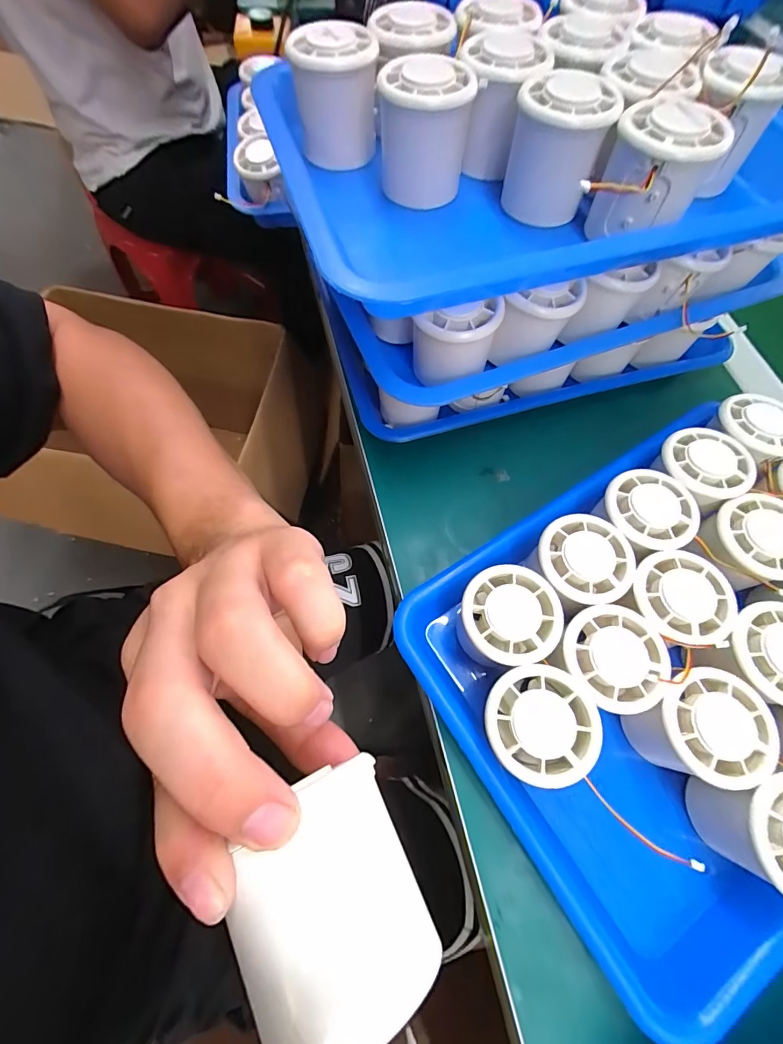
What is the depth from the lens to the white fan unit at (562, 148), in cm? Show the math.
Edges: (585, 71), (516, 221)
True size across the view ≈ 10.4 cm
Size in pixels = √((585 - 516)² + (221 - 71)²) = 165 px
Focal length ≈ 420 px
Depth = focal length · true size / size in pixels = 420 · 10.4 / 165 = 26.5 cm
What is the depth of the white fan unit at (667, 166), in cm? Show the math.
Edges: (692, 100), (591, 239)
True size across the view ≈ 10.1 cm
Size in pixels = √((692 - 591)² + (239 - 100)²) = 172 px
Depth = focal length · true size / size in pixels = 420 · 10.1 / 172 = 24.7 cm
